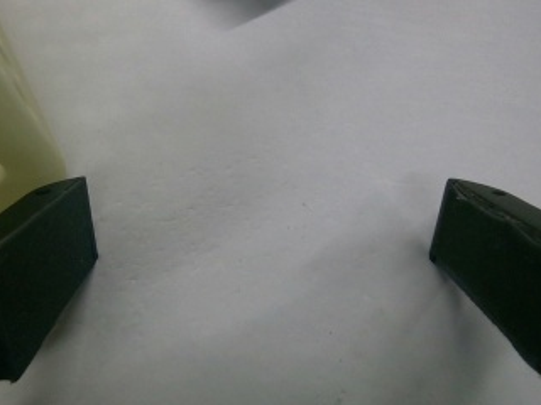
* **the surface at (x=401, y=269) compared to the surface at (x=528, y=144), nearer:** the surface at (x=401, y=269)
* **nearer of the surface at (x=127, y=159) and the surface at (x=78, y=270):** the surface at (x=78, y=270)
* **measured depth of the surface at (x=110, y=341):** 9 cm
